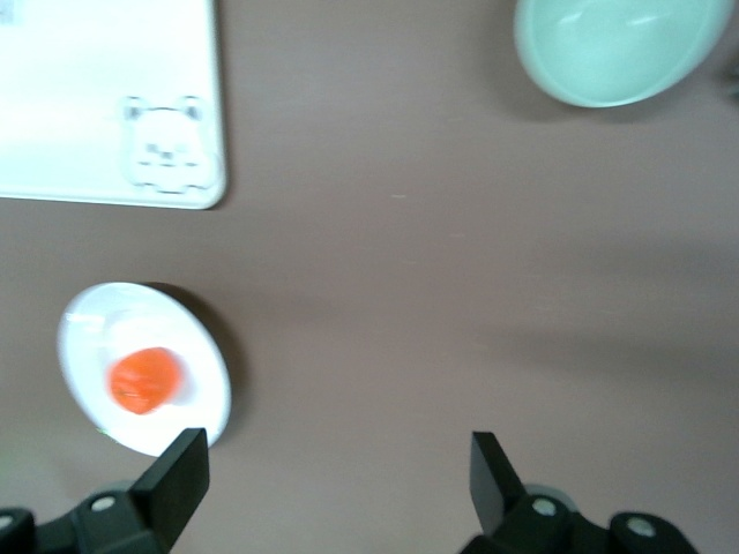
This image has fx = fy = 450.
At what distance from the camera does the spot at pixel column 293, row 166 appear? Reply in plain English.
Answer: Maybe 43.6 cm.
Depth estimate for the orange, please. Reply in plain English.
Answer: Roughly 48.9 cm from the viewpoint.
Report the point-to-point distance between the spot at pixel column 457, row 140 and the spot at pixel column 340, row 450. Reply in plain English.
Answer: roughly 36.1 cm
